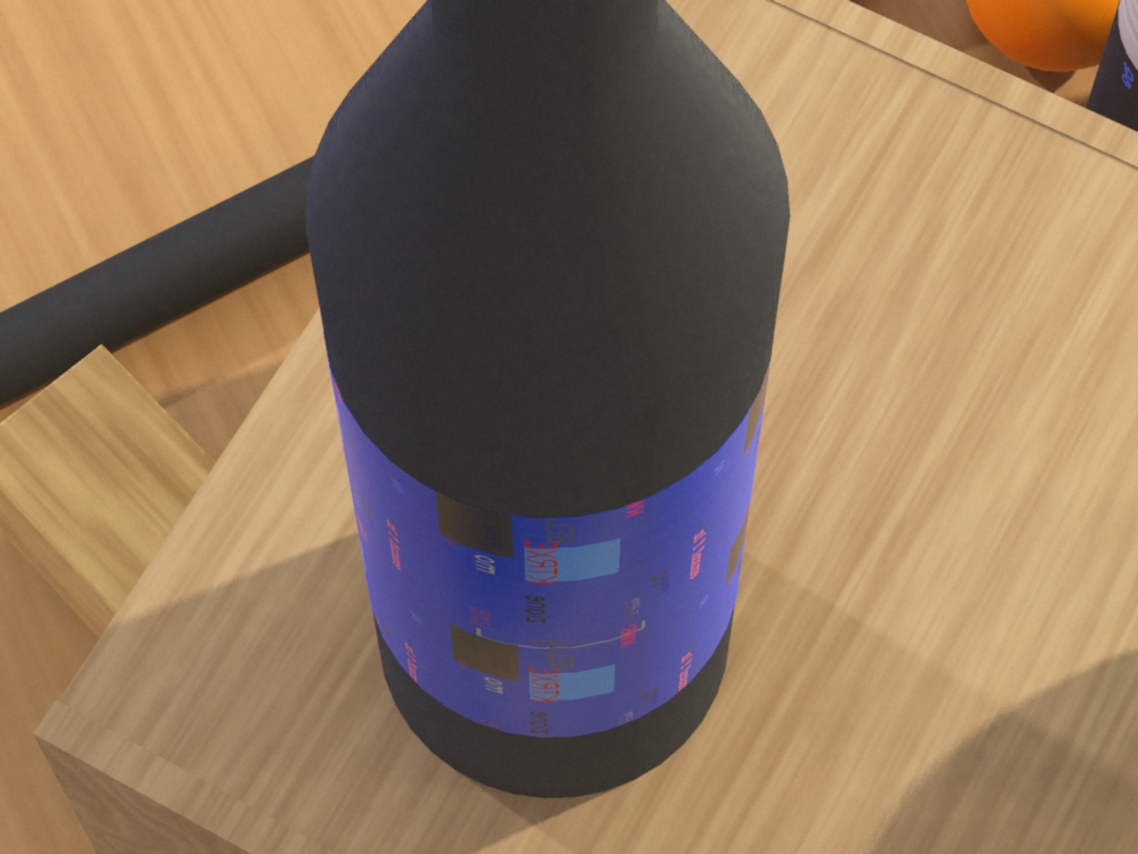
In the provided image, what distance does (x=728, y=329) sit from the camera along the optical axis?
0.429 meters

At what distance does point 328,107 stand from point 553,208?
20.09 inches

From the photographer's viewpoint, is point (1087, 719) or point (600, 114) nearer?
point (600, 114)

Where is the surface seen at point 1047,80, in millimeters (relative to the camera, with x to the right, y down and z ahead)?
(153, -111, 903)

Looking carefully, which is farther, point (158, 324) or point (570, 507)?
point (158, 324)

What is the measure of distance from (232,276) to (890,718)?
1.062 feet

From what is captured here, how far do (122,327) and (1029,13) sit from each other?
0.958ft

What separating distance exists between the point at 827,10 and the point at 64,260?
0.299 metres

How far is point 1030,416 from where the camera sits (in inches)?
24.89

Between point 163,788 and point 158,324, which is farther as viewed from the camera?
point 158,324

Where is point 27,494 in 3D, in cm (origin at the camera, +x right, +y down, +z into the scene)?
(-14.9, 1.9, 77.5)

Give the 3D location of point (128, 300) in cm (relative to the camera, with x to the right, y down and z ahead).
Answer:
(-13.2, -3.8, 84.4)

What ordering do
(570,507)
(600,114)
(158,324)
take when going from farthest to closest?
(158,324)
(570,507)
(600,114)

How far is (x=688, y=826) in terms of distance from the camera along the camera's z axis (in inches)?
23.31

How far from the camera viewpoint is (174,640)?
2.000 feet

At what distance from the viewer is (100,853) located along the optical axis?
0.678 meters

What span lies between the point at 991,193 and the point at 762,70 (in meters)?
0.062

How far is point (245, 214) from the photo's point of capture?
85.3 cm

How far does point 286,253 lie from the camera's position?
2.824ft

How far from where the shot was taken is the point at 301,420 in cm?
63.2

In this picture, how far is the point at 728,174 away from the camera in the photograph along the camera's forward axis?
1.372 feet

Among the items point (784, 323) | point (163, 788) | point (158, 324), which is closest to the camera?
point (163, 788)

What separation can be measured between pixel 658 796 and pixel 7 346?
12.60 inches
